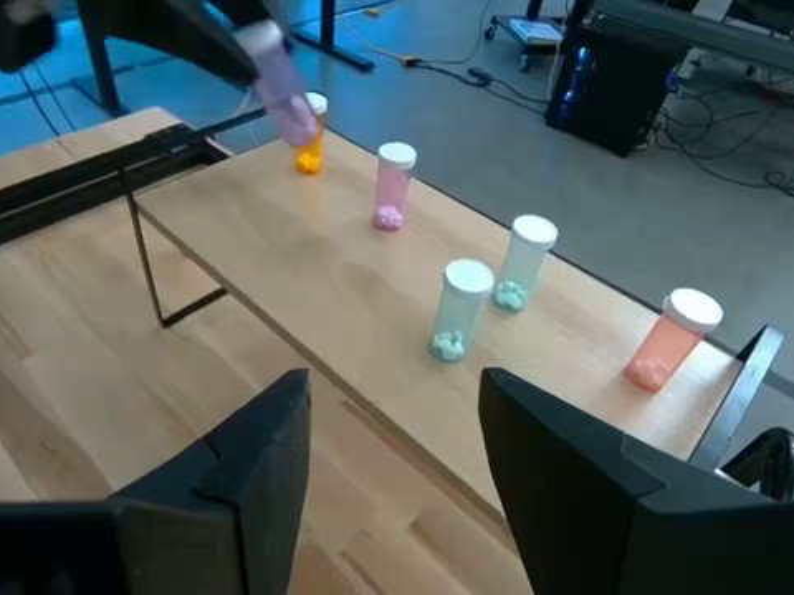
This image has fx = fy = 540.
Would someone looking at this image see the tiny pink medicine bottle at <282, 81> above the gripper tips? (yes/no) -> Yes.
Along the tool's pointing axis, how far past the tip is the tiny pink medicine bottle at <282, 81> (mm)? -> 214 millimeters or so.
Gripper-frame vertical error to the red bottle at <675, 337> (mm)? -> In the gripper frame, the vertical correction needed to align with the red bottle at <675, 337> is 68 millimeters down.
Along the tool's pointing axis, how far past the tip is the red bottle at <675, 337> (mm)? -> 170 millimeters or so.
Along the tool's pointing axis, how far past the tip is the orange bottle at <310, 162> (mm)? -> 369 millimeters or so.
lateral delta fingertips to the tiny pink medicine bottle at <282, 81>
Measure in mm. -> For the tiny pink medicine bottle at <282, 81>: 50 millimeters to the left.
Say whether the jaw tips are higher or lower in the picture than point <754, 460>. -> In the picture, the jaw tips appear higher than point <754, 460>.
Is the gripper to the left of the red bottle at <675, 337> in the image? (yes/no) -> Yes
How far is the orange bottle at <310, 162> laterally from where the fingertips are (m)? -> Probably 0.048 meters to the left.
